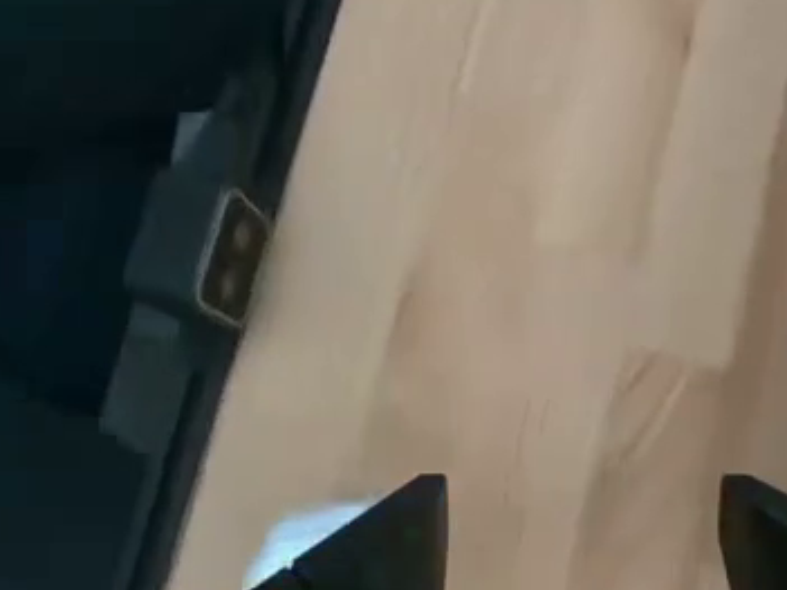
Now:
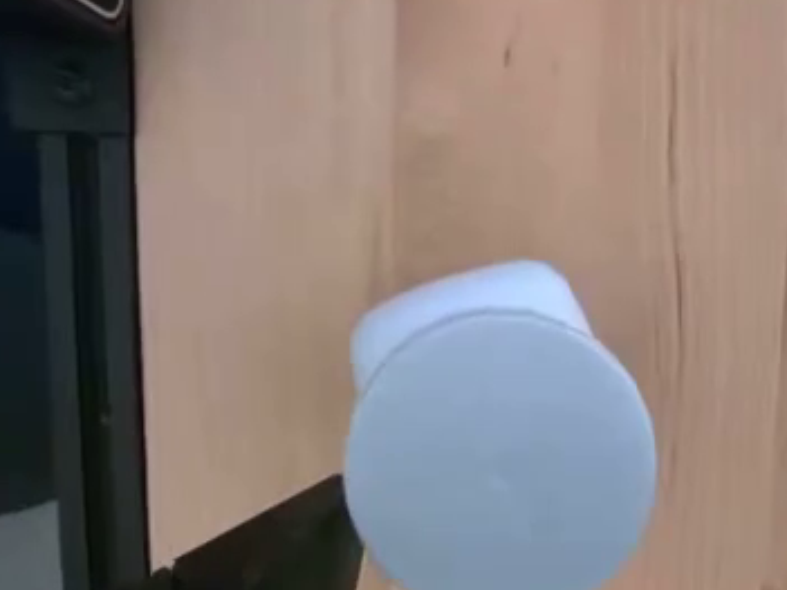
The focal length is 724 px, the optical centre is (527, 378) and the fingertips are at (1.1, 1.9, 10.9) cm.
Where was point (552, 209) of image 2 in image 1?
[450, 458]
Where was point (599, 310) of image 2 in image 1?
[466, 519]
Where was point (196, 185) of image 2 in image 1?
[253, 411]
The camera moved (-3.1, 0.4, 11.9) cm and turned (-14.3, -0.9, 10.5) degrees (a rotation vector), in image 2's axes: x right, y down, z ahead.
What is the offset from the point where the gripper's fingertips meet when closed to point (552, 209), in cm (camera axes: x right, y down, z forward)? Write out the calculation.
In image 1: (450, 458)
Lens distortion: small
Corrected for the turn = (450, 458) rotated by (14.3, 0.9, -10.5) degrees = (461, 289)
Parallax in x = 461 - 552 = -91 px
Pixels from centre = 461 - 527 = -66 px
Depth = (focal length * move right - pixels from centre * move ahead) / parallax = (724 * (-3.1) - (-66) * 11.9) / (-91) = (-2244.4 - (-785.4)) / (-91) = -1459 / (-91) = 16.0 cm
Right of the camera = (x - centre x) * depth / focal length = (552 - 527) * 16.0 / 724 = 0.6 cm
Down from the camera = (y - centre y) * depth / focal length = (209 - 378) * 16.0 / 724 = -3.7 cm
Offset = (right, down, depth) - fingertips = (0.6, -3.7, 16.0) - (1.1, 1.9, 10.9) = (-0.5, -5.6, 5.1) cm
Between the fingers? no
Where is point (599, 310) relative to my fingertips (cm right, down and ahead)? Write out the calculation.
In image 1: (466, 519)
Lens distortion: small
Corrected for the turn = (466, 519) rotated by (14.3, 0.9, -10.5) degrees = (488, 345)
Parallax in x = 488 - 599 = -111 px
Pixels from centre = 488 - 527 = -39 px
Depth = (focal length * move right - pixels from centre * move ahead) / parallax = (724 * (-3.1) - (-39) * 11.9) / (-111) = (-2244.4 - (-464.1)) / (-111) = -1780.3 / (-111) = 16.0 cm
Right of the camera = (x - centre x) * depth / focal length = (599 - 527) * 16.0 / 724 = 1.6 cm
Down from the camera = (y - centre y) * depth / focal length = (310 - 378) * 16.0 / 724 = -1.5 cm
Offset = (right, down, depth) - fingertips = (1.6, -1.5, 16.0) - (1.1, 1.9, 10.9) = (0.5, -3.4, 5.1) cm
Between the fingers? no
